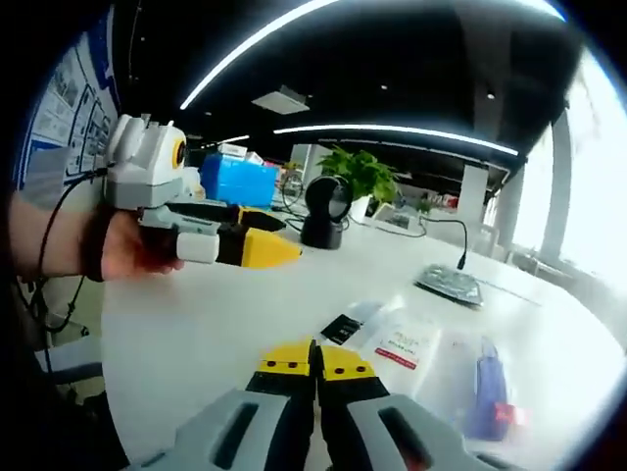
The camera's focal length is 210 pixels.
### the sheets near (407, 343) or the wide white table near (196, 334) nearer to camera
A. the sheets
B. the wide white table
B

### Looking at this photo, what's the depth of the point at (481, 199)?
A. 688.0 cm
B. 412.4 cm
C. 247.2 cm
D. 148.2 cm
B

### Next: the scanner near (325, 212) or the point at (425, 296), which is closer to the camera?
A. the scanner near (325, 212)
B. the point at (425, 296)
B

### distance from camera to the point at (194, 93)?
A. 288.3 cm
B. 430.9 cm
A

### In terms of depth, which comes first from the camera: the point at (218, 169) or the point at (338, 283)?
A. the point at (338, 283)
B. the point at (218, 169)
A

